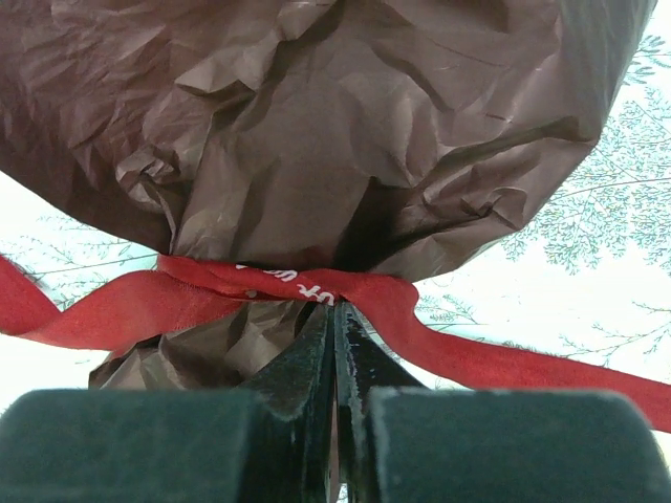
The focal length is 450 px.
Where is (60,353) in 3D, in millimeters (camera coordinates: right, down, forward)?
(-139, 51, 226)

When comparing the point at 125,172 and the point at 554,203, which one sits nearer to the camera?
the point at 125,172

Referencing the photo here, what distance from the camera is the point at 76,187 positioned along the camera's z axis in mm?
215

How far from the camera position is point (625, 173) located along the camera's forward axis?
0.241 m

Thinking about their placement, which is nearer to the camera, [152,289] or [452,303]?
[152,289]

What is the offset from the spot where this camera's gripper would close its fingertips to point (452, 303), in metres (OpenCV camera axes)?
(0.061, 0.007, 0.085)

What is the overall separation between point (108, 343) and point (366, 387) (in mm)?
183

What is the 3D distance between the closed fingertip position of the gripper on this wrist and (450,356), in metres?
0.103

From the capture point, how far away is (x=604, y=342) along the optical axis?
236 millimetres

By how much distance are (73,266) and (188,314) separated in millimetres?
83

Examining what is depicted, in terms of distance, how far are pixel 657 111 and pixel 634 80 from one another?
2.1 centimetres

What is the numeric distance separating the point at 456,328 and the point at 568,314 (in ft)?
0.198

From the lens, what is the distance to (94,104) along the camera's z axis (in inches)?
7.92

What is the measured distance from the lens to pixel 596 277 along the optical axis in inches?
9.37

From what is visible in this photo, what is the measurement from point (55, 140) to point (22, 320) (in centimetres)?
9.0

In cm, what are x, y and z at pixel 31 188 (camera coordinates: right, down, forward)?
(-14.4, -3.0, 21.3)

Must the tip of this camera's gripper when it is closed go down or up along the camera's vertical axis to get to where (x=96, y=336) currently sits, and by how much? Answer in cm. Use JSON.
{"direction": "down", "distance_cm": 2.1}

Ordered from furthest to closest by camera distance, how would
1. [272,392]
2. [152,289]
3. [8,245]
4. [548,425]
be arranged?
[8,245], [152,289], [272,392], [548,425]

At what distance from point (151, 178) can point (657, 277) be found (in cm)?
26.3

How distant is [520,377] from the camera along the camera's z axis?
0.228 metres

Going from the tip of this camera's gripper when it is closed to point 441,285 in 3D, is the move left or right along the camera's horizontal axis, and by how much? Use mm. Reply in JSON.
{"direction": "right", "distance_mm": 55}

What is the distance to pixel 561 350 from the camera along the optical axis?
0.773 ft

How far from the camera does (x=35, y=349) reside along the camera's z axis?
226mm

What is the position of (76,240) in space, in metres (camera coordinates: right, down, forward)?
(-0.132, -0.006, 0.230)

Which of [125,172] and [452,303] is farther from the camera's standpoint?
[452,303]

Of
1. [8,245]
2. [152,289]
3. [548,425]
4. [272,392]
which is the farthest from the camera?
[8,245]

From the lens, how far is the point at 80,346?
0.728 feet
